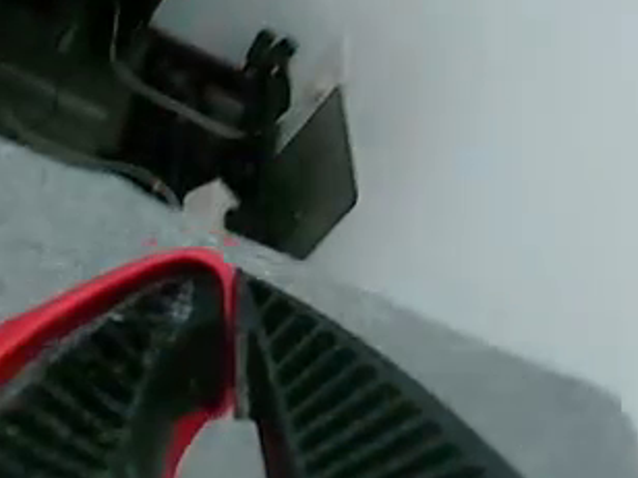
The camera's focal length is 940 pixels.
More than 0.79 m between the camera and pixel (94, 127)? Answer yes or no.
Yes.

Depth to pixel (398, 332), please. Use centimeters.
61 cm.

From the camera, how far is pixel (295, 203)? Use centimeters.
147 cm.

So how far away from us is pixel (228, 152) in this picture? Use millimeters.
1675 mm.

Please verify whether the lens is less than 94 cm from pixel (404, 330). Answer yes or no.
Yes.

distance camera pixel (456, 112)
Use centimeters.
111 cm.

